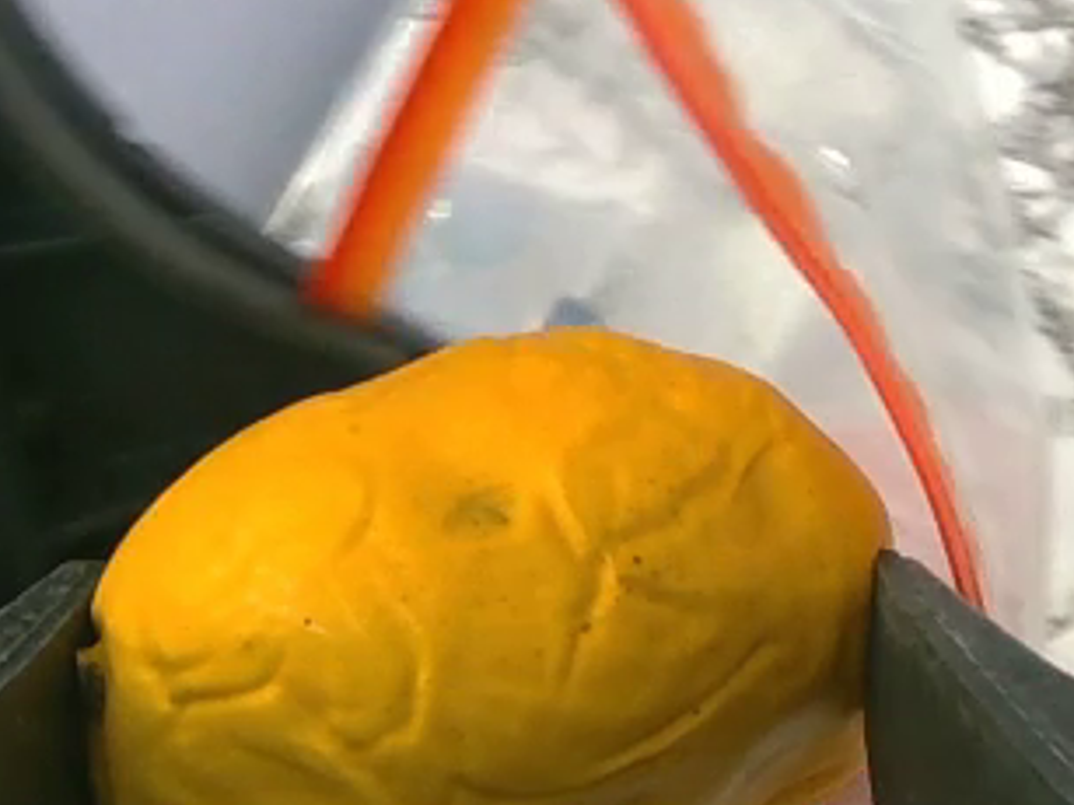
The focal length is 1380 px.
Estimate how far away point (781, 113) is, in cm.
47.1
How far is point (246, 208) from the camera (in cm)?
66.5
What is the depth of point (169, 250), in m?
0.174
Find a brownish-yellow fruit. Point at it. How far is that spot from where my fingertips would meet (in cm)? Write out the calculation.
Where the fingertips would meet: pixel (502, 599), depth ≈ 14.9 cm
Brownish-yellow fruit: pixel (491, 638), depth ≈ 11.2 cm
Ahead = object depth - fingertip depth = 11.2 - 14.9 = -3.7 cm
Right of the fingertips ≈ 0.1 cm
Down from the fingertips ≈ -0.2 cm
Straight-line distance = √(ahead² + right² + down²) = √((-3.7)² + 0.1² + (-0.2)²) = 3.7 cm
